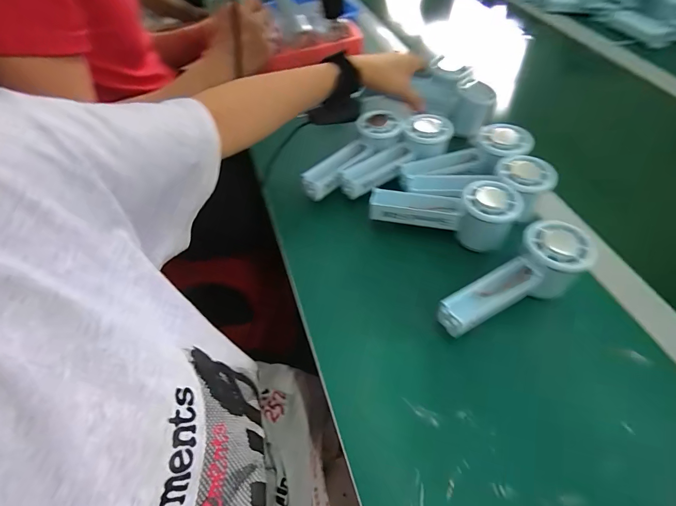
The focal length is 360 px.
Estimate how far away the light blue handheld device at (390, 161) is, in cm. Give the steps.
Edges: (340, 182), (452, 124)
Physical size ~ 15.9 cm
Apparent size = sqrt((452 - 340)**2 + (182 - 124)**2) = 126 px
Depth = focal length * physical size / apparent size = 360 * 15.9 / 126 = 45.4 cm
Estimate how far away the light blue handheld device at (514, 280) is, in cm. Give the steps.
Edges: (454, 337), (580, 228)
Physical size ~ 15.7 cm
Apparent size = sqrt((580 - 454)**2 + (337 - 228)**2) = 167 px
Depth = focal length * physical size / apparent size = 360 * 15.7 / 167 = 33.8 cm
